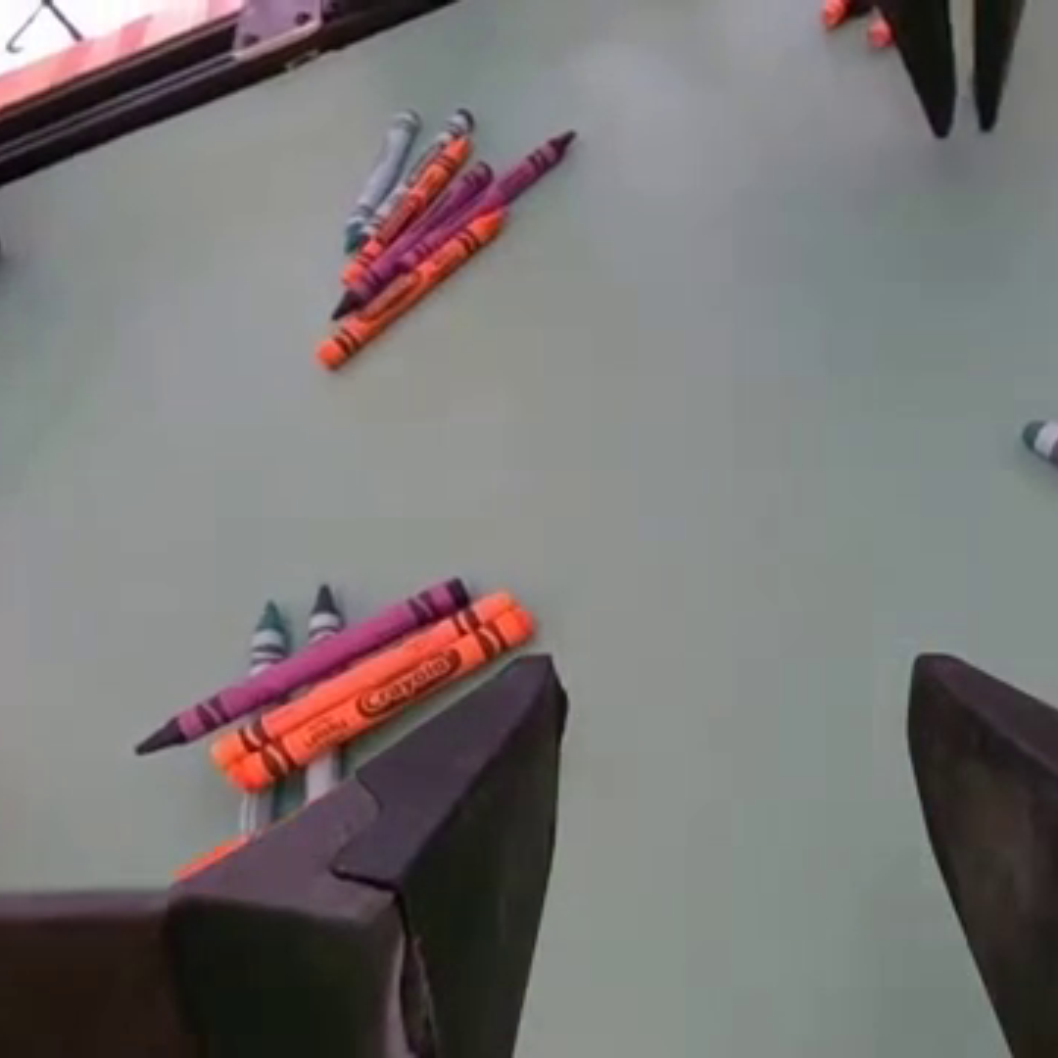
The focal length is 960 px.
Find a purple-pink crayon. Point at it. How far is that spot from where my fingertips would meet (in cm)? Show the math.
Where the fingertips would meet: at (735, 701), depth ~ 11.0 cm
Purple-pink crayon: at (439, 601), depth ~ 26.6 cm
Forward = object depth - fingertip depth = 26.6 - 11.0 = 15.6 cm
Right of the fingertips ~ -6.8 cm
Down from the fingertips ~ -0.1 cm
Straight-line distance = sqrt(forward**2 + right**2 + down**2) = sqrt(15.6**2 + (-6.8)**2 + (-0.1)**2) = 17.0 cm
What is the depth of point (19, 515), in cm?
35.9
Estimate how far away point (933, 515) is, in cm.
24.7
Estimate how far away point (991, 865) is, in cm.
8.5
